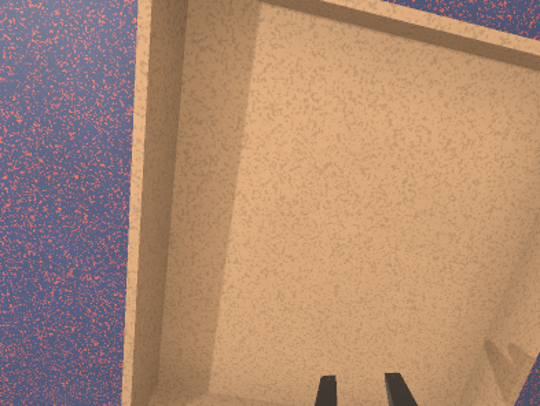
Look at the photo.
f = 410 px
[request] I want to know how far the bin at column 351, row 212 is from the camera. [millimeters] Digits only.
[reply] 246
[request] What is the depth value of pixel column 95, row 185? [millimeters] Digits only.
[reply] 264
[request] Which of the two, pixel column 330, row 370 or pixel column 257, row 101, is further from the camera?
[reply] pixel column 330, row 370
